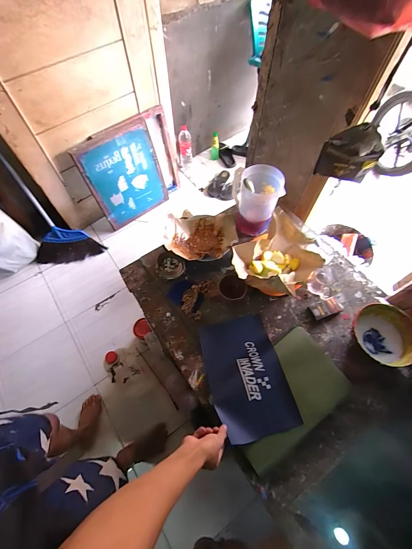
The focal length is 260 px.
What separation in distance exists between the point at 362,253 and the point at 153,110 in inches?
59.12

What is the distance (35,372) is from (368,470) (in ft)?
5.591

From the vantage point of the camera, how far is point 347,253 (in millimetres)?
1369

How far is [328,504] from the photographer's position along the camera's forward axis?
1.095 m

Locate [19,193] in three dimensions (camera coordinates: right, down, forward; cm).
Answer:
(-113.9, -49.6, 156.7)

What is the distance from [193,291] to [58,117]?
120.1 cm

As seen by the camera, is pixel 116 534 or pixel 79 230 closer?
pixel 116 534

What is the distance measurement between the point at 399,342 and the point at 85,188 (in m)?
1.766

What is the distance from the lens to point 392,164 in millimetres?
2061

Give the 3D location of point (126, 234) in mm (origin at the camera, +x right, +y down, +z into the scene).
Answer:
(-588, -293, 1893)

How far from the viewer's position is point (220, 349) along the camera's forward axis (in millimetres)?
773

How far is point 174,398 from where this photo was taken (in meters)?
1.273

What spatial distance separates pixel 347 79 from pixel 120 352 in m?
1.210

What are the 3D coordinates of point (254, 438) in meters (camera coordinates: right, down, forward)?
(0.118, 0.396, 0.617)

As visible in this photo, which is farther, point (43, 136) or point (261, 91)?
point (43, 136)

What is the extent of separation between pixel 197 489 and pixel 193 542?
171mm

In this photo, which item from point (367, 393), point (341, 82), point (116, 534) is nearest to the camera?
point (116, 534)

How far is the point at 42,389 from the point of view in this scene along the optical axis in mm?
1359

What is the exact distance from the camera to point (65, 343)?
4.922 feet

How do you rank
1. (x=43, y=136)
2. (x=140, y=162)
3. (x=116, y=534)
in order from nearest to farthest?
(x=116, y=534), (x=43, y=136), (x=140, y=162)

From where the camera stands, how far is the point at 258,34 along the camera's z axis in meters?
1.721

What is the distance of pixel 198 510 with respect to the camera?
3.746 ft

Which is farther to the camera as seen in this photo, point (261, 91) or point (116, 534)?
point (261, 91)
